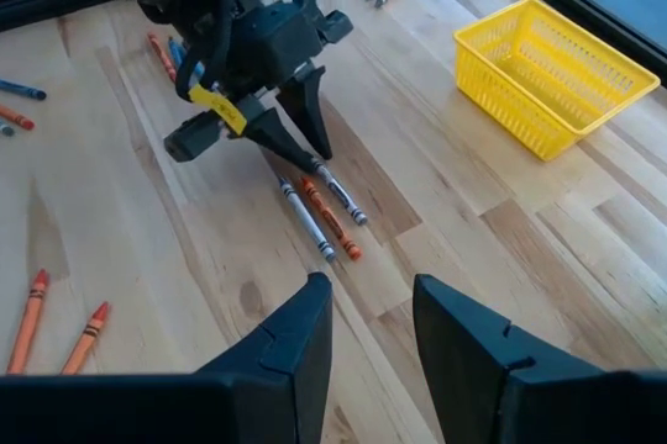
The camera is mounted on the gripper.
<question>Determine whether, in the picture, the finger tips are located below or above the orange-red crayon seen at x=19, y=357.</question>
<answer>above</answer>
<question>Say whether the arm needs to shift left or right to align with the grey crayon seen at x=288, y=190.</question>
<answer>left</answer>
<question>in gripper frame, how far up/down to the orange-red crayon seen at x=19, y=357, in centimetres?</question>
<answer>down by 13.1 cm</answer>
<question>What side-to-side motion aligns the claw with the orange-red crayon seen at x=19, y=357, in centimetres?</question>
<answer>left by 23.7 cm</answer>
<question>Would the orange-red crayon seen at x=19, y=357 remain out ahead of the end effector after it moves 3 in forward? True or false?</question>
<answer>true</answer>
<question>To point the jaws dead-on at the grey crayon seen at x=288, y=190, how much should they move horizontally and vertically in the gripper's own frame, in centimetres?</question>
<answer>left by 5.7 cm, down by 4.1 cm</answer>
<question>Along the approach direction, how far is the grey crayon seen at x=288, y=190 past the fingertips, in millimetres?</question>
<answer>239 mm</answer>
